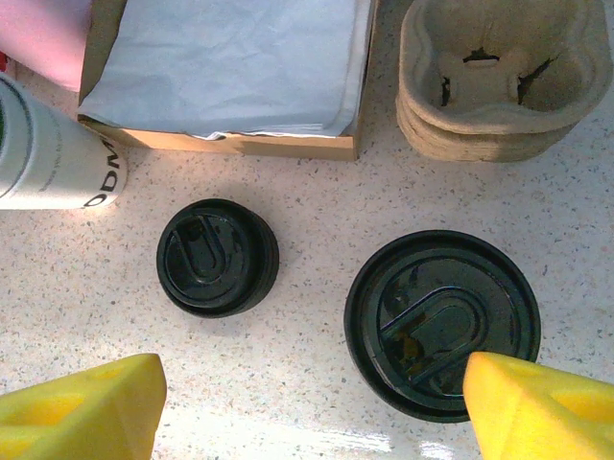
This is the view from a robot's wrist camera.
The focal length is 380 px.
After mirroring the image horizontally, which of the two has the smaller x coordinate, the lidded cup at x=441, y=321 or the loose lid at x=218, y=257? The lidded cup.
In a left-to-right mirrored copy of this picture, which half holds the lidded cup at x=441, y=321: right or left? Left.
